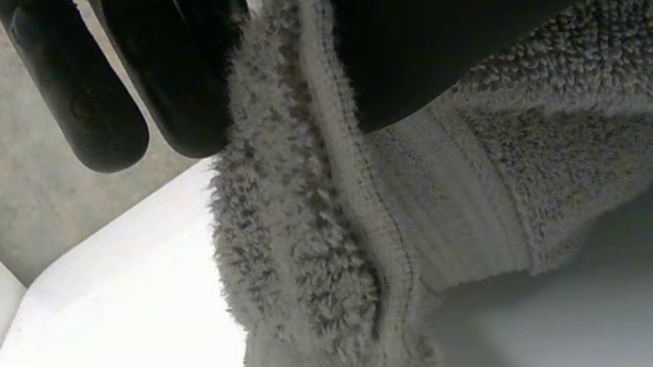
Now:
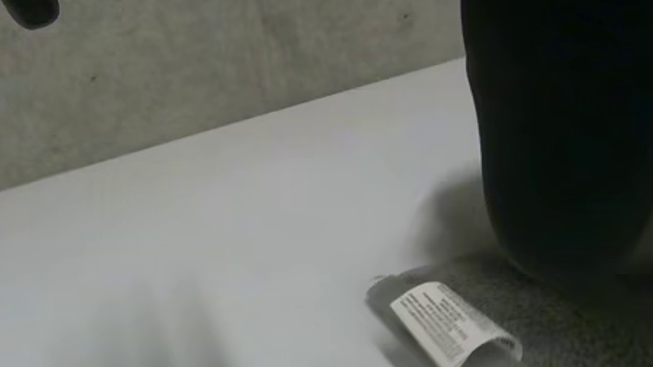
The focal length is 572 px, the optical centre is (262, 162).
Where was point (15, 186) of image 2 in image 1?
[179, 174]
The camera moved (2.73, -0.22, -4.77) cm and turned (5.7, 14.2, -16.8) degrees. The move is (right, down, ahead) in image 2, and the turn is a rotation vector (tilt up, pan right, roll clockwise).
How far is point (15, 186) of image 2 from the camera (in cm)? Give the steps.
In image 1: (179, 174)
Lens distortion: small
With the camera's turn undone = (179, 174) rotated by (-5.7, -14.2, 16.8) degrees = (18, 185)
Disparity in x = 18 - 15 = 3 px, too small to triangulate
Depth by eye: about 67.8 cm
